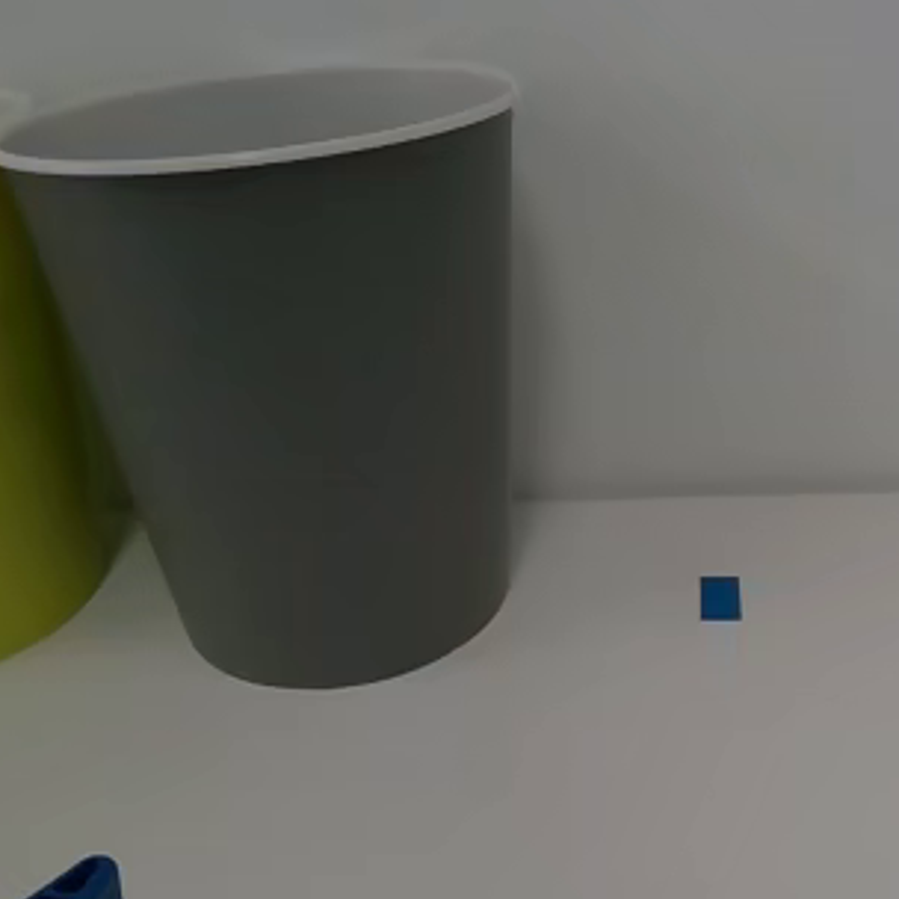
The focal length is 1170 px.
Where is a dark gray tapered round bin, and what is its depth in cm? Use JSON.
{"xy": [300, 353], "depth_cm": 41.5}
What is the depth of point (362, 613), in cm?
48.6
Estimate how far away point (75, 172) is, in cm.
37.9
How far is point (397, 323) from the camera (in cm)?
42.6
